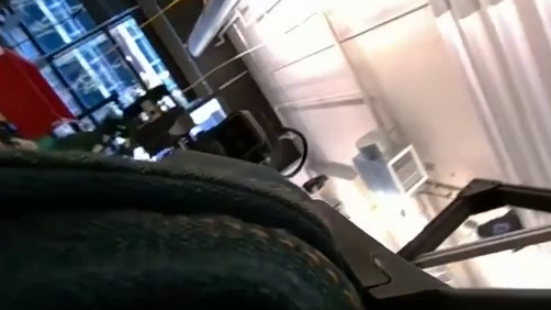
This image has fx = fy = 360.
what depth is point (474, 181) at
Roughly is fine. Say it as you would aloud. Twenty-eight inches.
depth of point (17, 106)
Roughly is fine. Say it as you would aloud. Seventy-one inches.
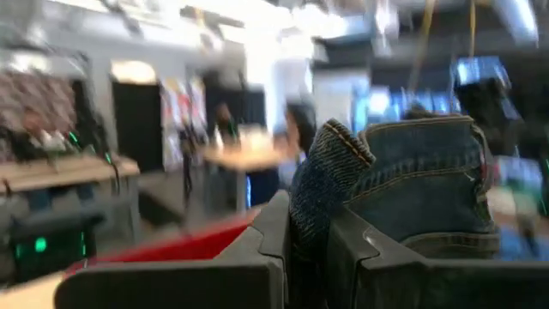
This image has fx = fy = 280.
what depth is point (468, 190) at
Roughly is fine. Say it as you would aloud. Five inches.
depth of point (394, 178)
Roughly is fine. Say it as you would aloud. Four inches.
